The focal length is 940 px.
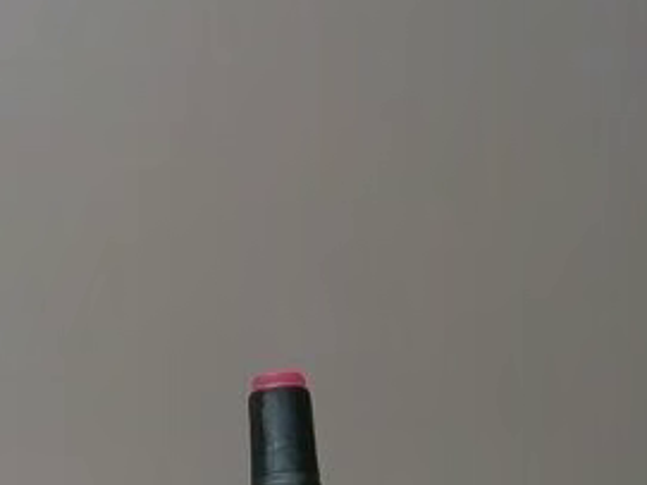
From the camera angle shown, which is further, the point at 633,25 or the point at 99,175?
the point at 99,175

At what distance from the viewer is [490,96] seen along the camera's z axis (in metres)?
0.312

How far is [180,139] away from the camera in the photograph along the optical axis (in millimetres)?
337

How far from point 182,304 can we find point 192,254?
20mm

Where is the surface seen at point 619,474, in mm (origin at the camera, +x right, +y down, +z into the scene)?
(102, 80, 325)

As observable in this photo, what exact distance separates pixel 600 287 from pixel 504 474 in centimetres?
7.5

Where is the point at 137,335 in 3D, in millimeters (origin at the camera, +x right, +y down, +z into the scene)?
(-71, 36, 354)

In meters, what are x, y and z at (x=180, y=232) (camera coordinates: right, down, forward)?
(-0.053, -0.003, 0.343)

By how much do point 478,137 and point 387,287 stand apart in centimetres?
6.0

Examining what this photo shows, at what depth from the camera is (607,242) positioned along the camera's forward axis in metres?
0.313

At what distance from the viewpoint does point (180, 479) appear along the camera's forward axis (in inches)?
14.24

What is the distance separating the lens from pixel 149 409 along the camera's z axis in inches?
14.13

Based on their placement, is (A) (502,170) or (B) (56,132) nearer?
(A) (502,170)

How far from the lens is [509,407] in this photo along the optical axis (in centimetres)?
32.9

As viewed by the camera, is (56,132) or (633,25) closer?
(633,25)

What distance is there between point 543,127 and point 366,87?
59mm

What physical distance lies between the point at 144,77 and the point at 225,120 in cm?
3.3

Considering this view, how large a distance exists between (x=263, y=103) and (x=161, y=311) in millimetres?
87

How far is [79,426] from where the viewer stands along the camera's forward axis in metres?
0.367

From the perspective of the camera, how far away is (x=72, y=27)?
1.106 feet

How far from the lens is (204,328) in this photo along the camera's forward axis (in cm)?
34.8
